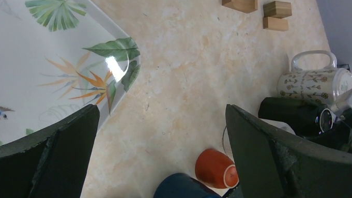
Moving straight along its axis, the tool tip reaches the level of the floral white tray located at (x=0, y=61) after 99 millimeters.
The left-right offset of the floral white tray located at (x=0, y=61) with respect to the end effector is 185 millimeters left.
